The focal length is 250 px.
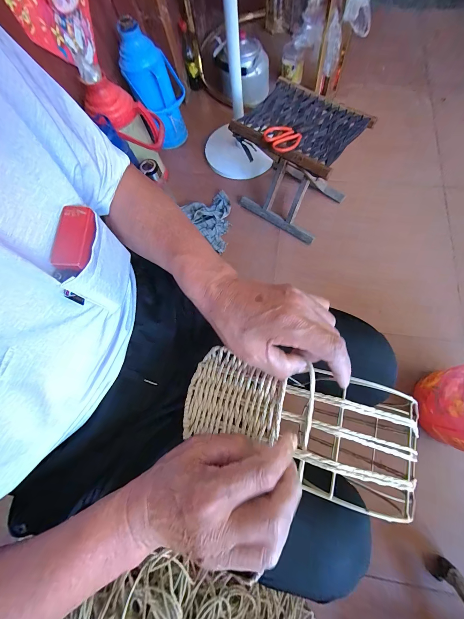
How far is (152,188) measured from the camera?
0.324 meters

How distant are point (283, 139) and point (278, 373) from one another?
2.111 ft

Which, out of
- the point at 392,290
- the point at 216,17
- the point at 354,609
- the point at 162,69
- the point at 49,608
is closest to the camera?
the point at 49,608

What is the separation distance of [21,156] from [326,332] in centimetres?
27.2

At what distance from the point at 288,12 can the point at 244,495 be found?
177.9cm

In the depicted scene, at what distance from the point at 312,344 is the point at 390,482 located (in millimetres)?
161

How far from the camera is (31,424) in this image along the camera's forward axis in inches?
10.03

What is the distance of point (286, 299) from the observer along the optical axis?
0.749ft

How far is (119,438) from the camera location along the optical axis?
0.335 meters

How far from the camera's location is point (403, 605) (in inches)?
22.14

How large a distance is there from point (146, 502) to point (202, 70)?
1514 mm

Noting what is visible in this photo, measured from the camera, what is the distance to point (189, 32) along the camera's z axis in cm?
98.2

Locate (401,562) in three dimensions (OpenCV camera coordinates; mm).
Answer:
(408, 599, 589)

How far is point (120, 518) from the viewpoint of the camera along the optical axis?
240mm

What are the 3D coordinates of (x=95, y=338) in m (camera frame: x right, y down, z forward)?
(-0.145, 0.030, 0.293)

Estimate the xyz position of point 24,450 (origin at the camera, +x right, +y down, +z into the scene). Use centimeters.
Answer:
(-18.8, 12.9, 25.8)

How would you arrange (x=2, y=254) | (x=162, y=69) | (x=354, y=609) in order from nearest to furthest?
(x=2, y=254) < (x=354, y=609) < (x=162, y=69)

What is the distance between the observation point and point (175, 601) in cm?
53.7

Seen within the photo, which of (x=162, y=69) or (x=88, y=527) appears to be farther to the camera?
(x=162, y=69)

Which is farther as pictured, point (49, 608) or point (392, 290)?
point (392, 290)

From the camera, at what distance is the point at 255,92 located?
101.1 centimetres

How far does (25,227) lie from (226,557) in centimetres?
29.7

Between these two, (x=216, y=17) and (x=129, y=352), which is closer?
(x=129, y=352)
